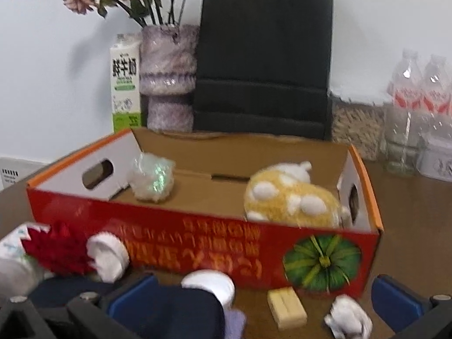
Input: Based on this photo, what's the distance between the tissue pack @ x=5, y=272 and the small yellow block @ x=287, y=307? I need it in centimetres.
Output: 23cm.
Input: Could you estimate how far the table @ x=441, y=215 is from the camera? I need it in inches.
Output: 16in.
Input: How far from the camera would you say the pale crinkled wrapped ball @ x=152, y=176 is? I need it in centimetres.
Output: 36cm.
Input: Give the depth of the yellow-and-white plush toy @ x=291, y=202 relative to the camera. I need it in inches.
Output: 13in.
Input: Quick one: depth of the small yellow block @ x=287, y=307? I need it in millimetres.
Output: 232mm.
